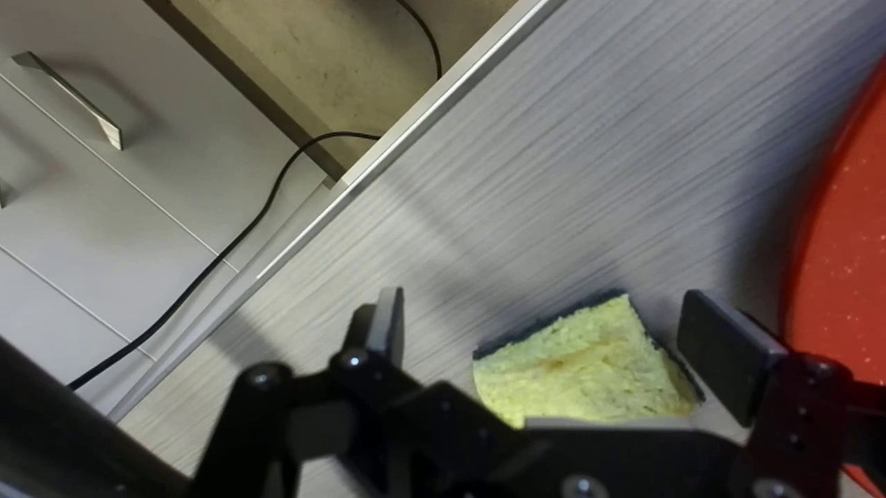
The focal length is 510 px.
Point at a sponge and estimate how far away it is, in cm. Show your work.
Location: (589, 366)
Opposite edges: (473, 374), (667, 353)
Apparent size = √((667 − 473)² + (374 − 353)²) = 195 px
Actual size ≈ 6.7 cm
Depth = focal length × actual size / apparent size = 510 × 6.7 / 195 = 17.5 cm
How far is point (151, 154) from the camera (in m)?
0.84
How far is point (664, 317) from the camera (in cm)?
17.5
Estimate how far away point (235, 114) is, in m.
1.10
